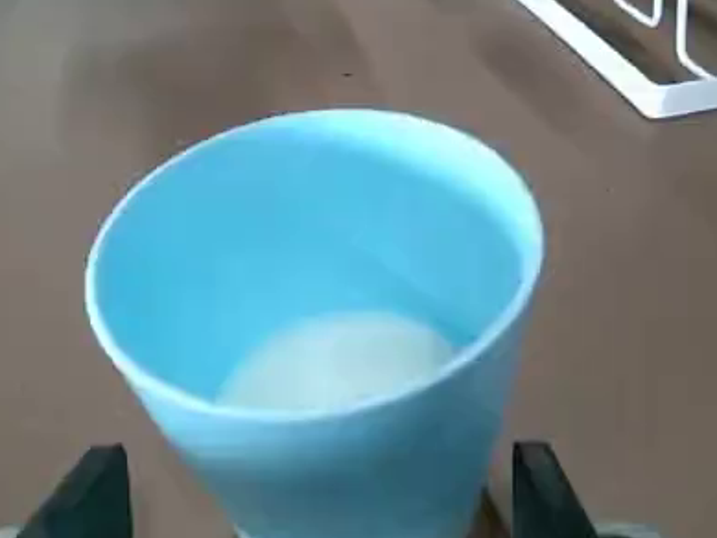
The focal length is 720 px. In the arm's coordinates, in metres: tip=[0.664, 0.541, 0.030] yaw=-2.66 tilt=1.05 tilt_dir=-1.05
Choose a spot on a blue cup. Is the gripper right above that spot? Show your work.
Blue cup: at (303, 216)
Spot straight below the gripper: (326, 451)
Gap right in the picture ≈ -0.001 m
Gap up in the picture ≈ 0.032 m
Picture right, in the arm's axes = (cos(yaw), sin(yaw)) = (cos(-2.66), sin(-2.66)) = (-0.886, -0.463)
Picture up, in the arm's axes = (-sin(yaw), cos(yaw)) = (0.463, -0.886)
Move = gap right * picture right + gap up * picture up = -0.001 * (-0.886, -0.463) + 0.032 * (0.463, -0.886) = (0.016, -0.028) m
Goal = tip + move = (0.664, 0.541) + (0.016, -0.028) = (0.680, 0.513) m
Distance to move = sqrt(0.016^2 + (-0.028)^2) = 0.032 m
Lined up (within 0.02 m)? 0.032 >= 0.02, so no
